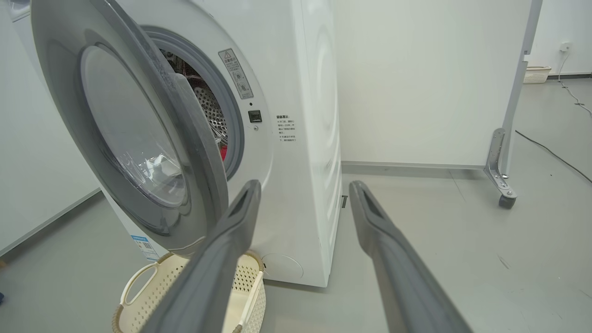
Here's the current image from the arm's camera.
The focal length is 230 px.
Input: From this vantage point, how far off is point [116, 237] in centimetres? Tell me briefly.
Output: Depth: 87.8cm.
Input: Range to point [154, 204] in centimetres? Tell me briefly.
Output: 48.3cm or so.
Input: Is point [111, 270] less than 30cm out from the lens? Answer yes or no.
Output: No
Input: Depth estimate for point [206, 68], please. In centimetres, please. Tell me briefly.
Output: Roughly 36.5cm from the viewpoint.
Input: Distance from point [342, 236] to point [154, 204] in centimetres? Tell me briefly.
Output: About 54.3cm apart.
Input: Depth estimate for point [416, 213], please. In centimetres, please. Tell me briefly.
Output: 79.4cm or so.
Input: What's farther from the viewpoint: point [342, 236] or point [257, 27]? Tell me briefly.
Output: Point [342, 236], it's more distant.
